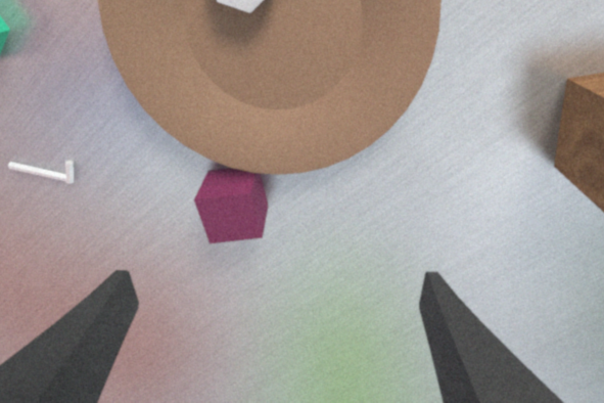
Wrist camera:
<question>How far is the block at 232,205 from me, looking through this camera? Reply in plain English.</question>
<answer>The z-distance from the camera to the block at 232,205 is 0.200 meters.</answer>
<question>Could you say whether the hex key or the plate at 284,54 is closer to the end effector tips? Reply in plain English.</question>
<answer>Of the hex key and the plate, the one with less distance to the fingertips is the plate.</answer>
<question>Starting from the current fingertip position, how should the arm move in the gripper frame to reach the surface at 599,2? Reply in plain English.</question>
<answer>Reaching the surface at 599,2 means the fingers travel 0.146 meters right, 0.062 meters up and 0.116 meters forward.</answer>
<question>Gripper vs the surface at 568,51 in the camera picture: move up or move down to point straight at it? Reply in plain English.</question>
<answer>From the wrist cam's viewpoint, getting the tool on the surface at 568,51 means going up.</answer>
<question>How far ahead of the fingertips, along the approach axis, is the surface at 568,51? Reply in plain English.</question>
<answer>Measured along the approach axis, the fingertips are short of the surface at 568,51 by 0.116 meters.</answer>
